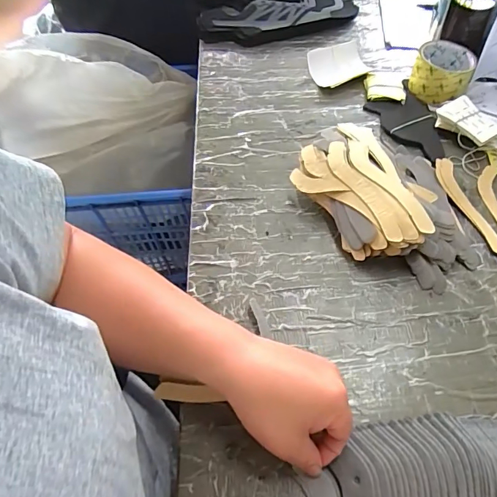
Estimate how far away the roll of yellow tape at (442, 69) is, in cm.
65.0
